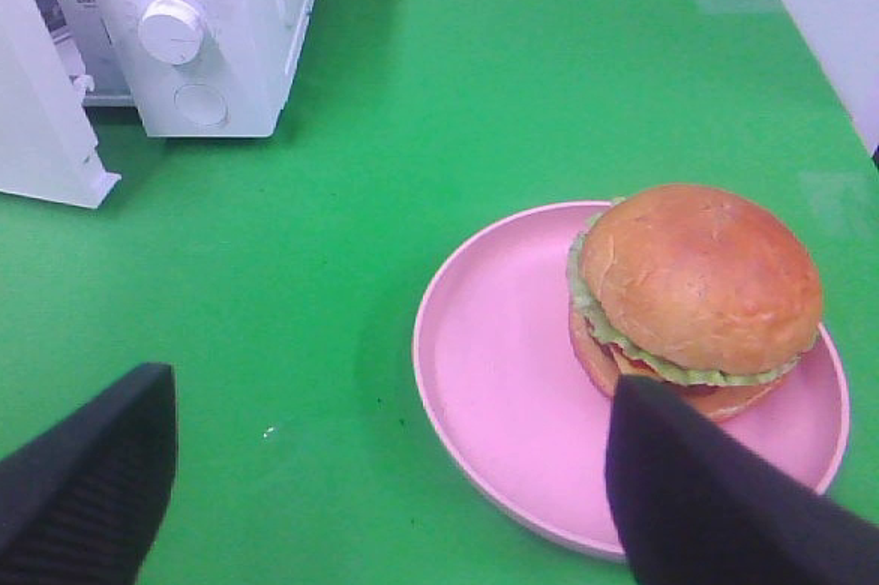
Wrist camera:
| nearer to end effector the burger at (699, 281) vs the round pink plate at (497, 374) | the burger |
